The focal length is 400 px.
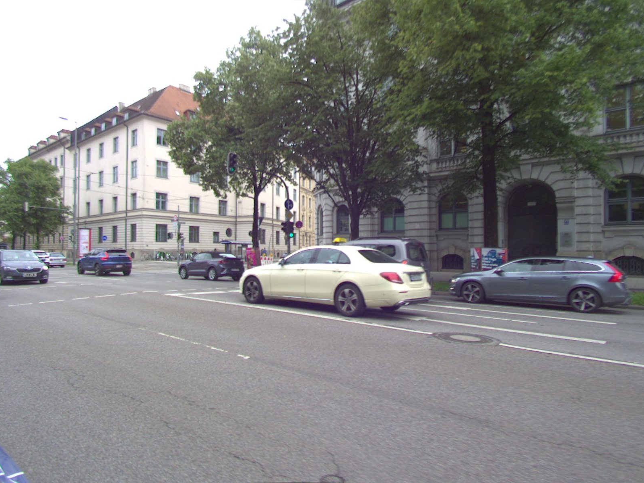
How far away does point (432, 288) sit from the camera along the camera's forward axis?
294 inches

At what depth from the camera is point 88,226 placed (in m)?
60.4

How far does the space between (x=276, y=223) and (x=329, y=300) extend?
198 feet

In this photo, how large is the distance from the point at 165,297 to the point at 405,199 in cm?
1946

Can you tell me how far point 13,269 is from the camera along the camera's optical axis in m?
16.1

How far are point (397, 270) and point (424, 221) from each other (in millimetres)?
19255

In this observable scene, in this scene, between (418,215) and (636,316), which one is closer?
(636,316)

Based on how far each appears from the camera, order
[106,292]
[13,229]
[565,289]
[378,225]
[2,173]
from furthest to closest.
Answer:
1. [2,173]
2. [13,229]
3. [378,225]
4. [106,292]
5. [565,289]

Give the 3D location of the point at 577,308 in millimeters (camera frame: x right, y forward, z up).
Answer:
(6976, 11393, -1771)

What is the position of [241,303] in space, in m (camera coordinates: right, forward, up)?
(-1.99, 9.77, -1.49)

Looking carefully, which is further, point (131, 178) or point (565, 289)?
point (131, 178)

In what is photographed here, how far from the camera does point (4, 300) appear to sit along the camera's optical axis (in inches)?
426

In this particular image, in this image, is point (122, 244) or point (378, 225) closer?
point (378, 225)

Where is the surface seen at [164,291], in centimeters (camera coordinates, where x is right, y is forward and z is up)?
(-528, 1315, -163)

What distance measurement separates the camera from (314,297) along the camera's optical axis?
871 centimetres

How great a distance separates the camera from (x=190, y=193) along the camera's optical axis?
55385mm

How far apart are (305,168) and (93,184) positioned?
5130 cm

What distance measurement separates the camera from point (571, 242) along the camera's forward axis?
21.1 meters

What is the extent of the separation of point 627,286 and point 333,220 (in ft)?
73.6

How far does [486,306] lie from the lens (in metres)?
11.0

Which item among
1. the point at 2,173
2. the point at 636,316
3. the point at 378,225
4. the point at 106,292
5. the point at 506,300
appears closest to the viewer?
the point at 636,316

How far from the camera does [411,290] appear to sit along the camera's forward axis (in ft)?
24.2

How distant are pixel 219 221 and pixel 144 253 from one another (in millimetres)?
12674
